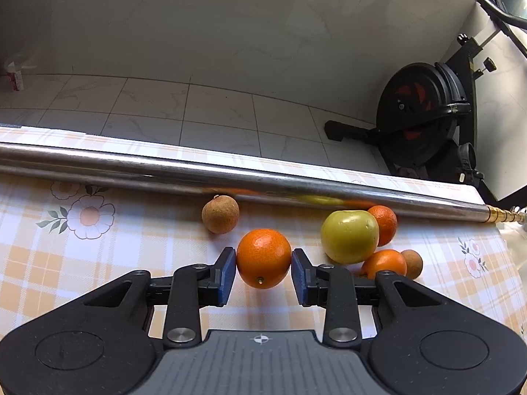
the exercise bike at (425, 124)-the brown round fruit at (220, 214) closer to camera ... The brown round fruit.
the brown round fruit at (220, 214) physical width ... 2.8 cm.
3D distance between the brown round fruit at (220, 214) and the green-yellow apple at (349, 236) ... 9.6 cm.
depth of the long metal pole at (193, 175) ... 20.3 cm.
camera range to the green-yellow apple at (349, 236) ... 19.6 cm.
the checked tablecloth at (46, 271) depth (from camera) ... 13.8 cm.
